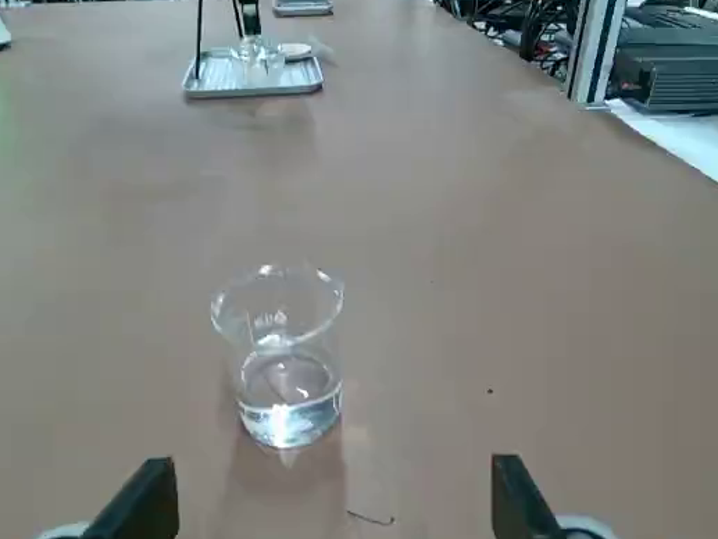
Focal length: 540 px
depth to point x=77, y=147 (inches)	23.5
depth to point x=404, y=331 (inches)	13.1
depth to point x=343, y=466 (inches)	9.9
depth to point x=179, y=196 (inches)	19.4
